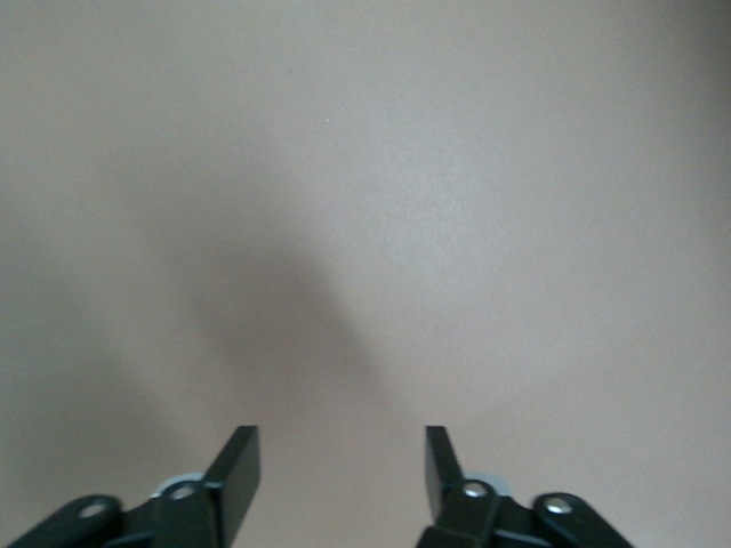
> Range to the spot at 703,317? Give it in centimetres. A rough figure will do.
32
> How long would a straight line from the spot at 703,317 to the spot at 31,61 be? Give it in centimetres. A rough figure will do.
49
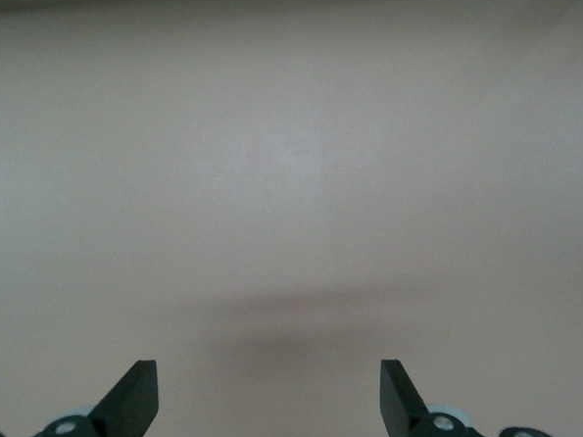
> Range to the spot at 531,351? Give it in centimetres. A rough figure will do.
54
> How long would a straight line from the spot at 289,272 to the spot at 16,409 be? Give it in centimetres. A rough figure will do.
46
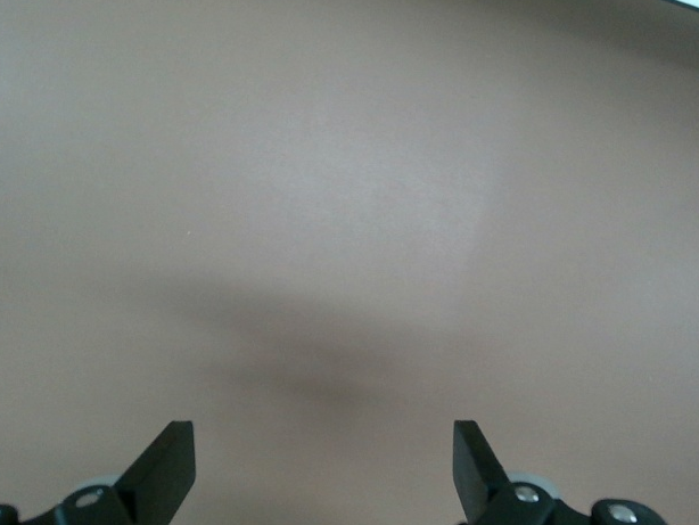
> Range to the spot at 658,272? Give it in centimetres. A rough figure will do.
40
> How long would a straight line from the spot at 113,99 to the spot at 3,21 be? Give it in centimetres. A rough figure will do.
11
